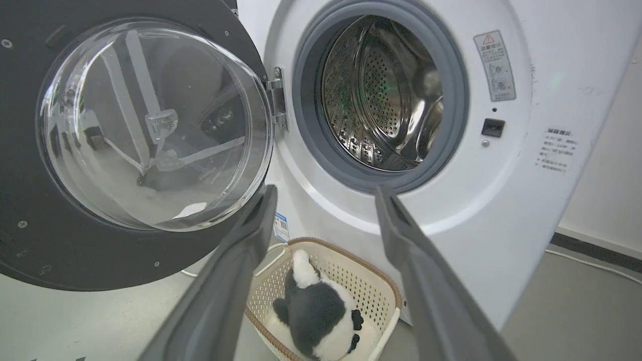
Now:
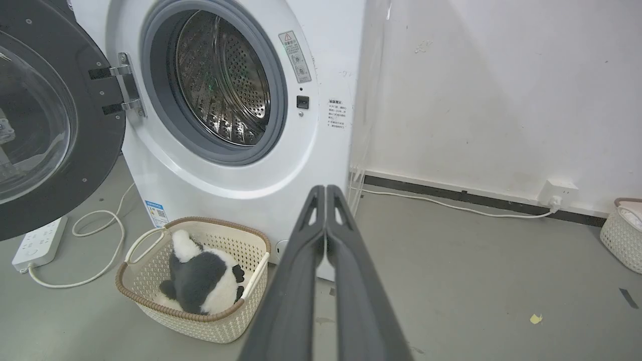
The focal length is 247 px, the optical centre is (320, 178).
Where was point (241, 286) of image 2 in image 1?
[356, 334]
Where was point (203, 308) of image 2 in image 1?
[316, 351]
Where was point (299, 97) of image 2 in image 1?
[488, 120]
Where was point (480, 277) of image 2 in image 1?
out of view
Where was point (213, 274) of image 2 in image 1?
[331, 314]
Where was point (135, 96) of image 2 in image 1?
[282, 110]
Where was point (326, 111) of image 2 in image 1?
[537, 144]
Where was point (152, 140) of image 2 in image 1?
[289, 154]
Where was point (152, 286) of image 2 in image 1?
[266, 302]
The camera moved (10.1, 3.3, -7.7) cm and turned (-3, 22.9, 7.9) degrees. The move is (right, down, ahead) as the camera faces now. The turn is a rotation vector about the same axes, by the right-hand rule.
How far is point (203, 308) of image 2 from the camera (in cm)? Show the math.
In image 1: (316, 351)
Lens distortion: small
Corrected for the turn = (316, 351) rotated by (3, -22.9, -7.9) degrees = (238, 349)
Disparity in y = 349 - 308 = 41 px
Pixels from centre = 349 - 178 = 171 px
Depth = (focal length · move down - pixels from centre · move ahead) / disparity = (247 · 3.3 - 171 · (-7.7)) / 41 = (815.1 - (-1316.7)) / 41 = 2131.8 / 41 = 52.0 cm
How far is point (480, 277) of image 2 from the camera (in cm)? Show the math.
In image 1: out of view, so can't triangulate
Depth ≈ 68.8 cm
